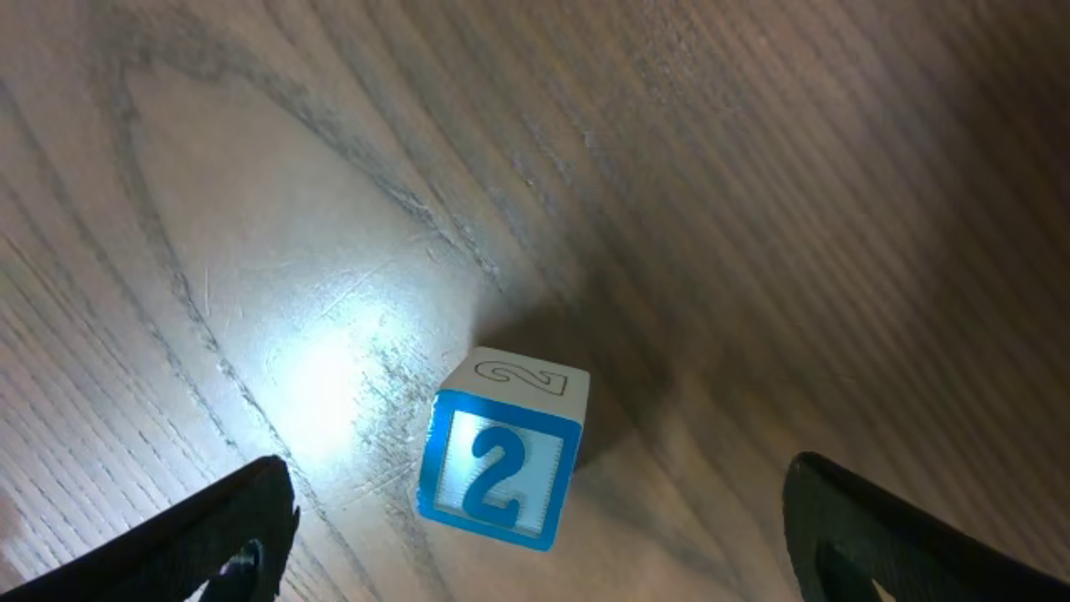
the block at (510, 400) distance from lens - 104 mm
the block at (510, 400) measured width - 29 mm
